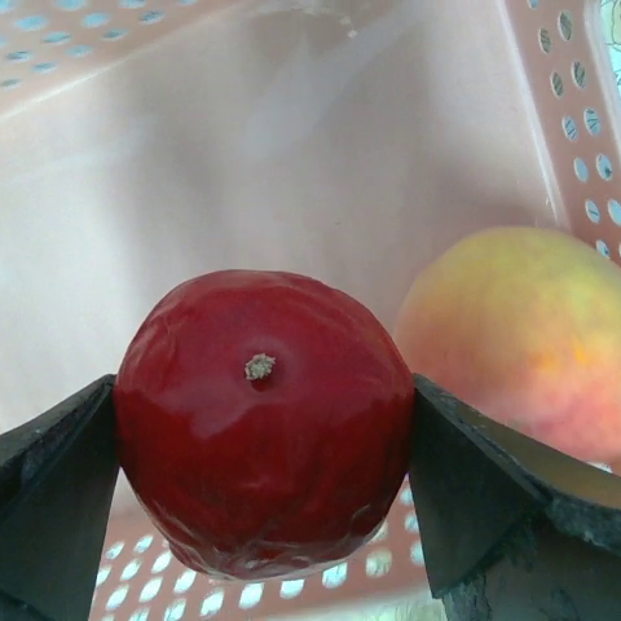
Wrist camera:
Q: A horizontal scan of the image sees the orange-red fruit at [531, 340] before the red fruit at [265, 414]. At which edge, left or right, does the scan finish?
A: left
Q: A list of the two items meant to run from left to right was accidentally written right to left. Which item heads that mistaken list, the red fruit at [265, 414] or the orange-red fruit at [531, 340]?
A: the orange-red fruit
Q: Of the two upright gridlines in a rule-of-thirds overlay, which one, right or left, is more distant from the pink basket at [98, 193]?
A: right
